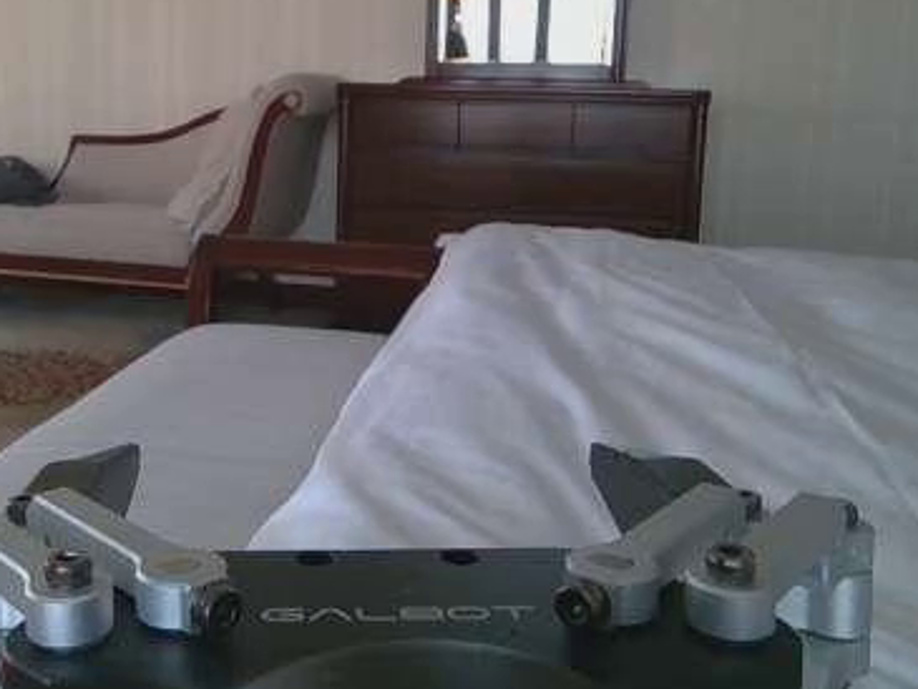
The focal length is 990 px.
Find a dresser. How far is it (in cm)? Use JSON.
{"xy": [441, 154], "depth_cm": 318.4}
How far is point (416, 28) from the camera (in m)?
3.602
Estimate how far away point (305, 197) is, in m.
3.455
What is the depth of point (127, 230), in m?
3.249
